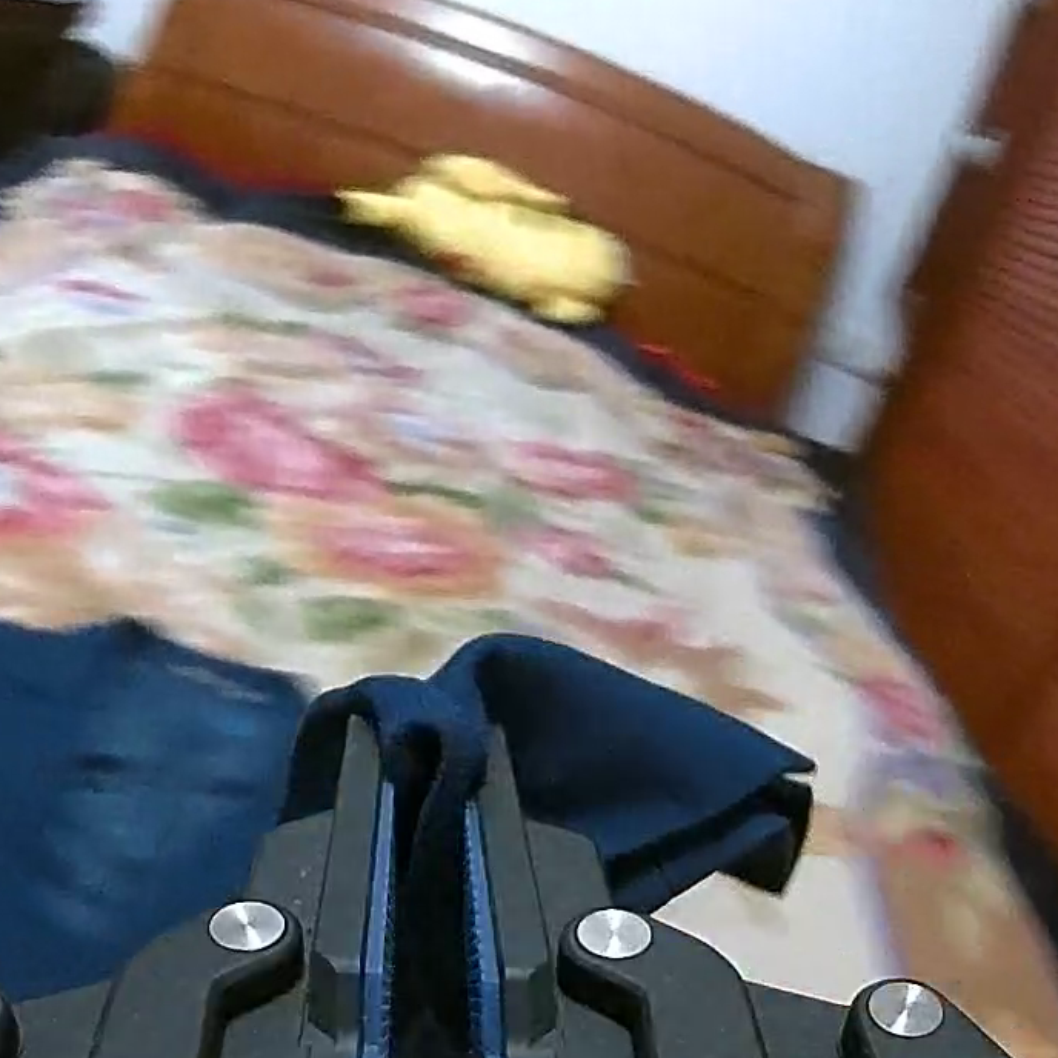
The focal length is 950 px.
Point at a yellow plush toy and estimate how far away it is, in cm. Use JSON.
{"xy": [465, 211], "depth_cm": 156.9}
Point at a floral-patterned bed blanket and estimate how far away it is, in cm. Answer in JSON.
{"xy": [269, 446], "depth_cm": 95.2}
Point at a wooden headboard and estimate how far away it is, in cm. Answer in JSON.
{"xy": [294, 71], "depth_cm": 170.9}
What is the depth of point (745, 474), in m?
1.39
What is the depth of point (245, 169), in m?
1.74
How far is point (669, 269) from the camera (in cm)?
174.0
